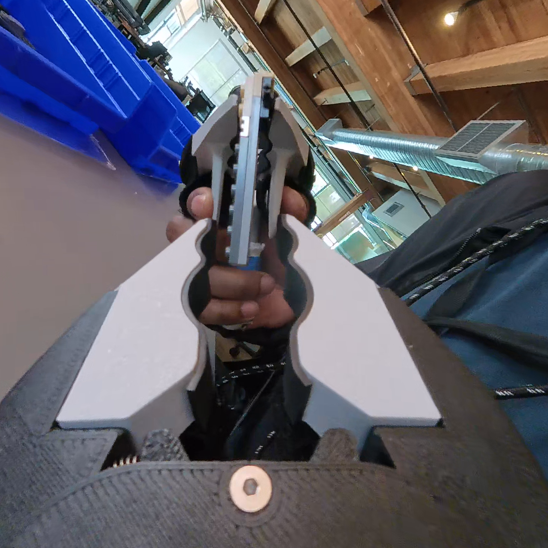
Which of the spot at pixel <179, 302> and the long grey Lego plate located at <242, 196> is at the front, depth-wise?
The spot at pixel <179, 302>
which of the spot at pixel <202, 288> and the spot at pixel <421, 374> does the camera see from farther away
The spot at pixel <202, 288>
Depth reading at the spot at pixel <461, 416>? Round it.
Approximately 7 centimetres
